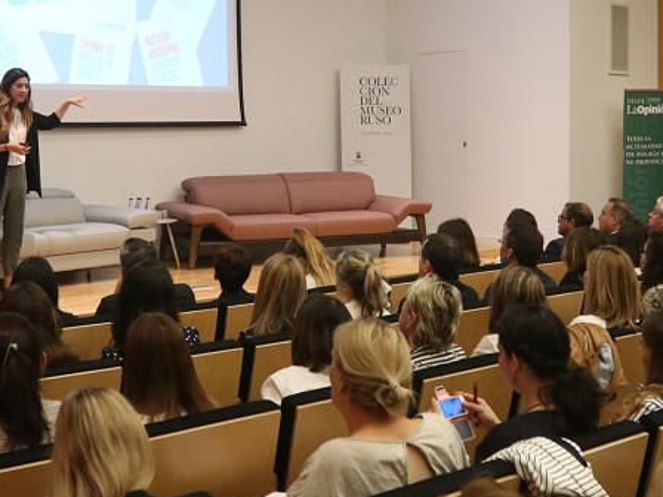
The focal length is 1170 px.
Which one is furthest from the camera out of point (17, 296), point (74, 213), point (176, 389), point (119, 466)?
point (74, 213)

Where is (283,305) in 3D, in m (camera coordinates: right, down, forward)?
(-0.18, 0.21, 4.37)

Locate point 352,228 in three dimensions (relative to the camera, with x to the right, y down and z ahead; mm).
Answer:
(207, -194, 11287)

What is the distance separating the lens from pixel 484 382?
143 inches

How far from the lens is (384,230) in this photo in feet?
37.8

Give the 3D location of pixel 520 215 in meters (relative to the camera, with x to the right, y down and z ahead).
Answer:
(0.97, -0.17, 6.03)

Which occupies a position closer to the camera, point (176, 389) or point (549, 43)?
point (176, 389)

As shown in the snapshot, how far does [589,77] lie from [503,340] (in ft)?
29.3

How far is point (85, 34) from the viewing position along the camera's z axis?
35.2 ft

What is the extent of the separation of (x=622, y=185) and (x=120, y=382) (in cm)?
909

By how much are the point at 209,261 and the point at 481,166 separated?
311cm

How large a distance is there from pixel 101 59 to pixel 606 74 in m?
4.91

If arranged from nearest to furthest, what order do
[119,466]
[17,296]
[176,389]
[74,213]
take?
[119,466] → [176,389] → [17,296] → [74,213]

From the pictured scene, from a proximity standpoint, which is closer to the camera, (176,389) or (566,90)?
(176,389)

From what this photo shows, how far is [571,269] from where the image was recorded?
5.56 m

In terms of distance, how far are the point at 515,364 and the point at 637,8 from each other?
9735 millimetres

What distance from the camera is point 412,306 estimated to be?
13.0 ft

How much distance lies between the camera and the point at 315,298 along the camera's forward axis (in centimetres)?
356

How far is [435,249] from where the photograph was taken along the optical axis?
15.3 ft

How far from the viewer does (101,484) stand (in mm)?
2158

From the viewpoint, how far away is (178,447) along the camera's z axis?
280cm

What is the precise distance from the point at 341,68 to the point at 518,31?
202 cm
